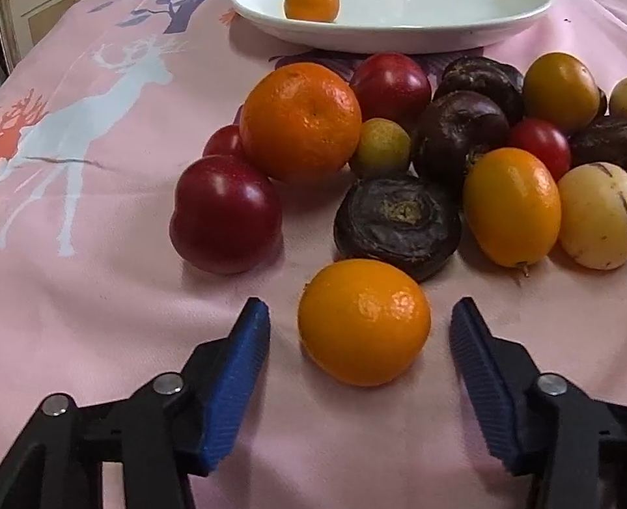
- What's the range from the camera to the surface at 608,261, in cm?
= 11.3
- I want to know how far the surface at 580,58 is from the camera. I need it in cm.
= 20.6
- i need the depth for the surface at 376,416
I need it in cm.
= 11.0
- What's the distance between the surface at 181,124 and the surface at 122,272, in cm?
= 10.0
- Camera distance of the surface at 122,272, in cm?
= 15.2
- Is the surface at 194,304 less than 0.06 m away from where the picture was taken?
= No.
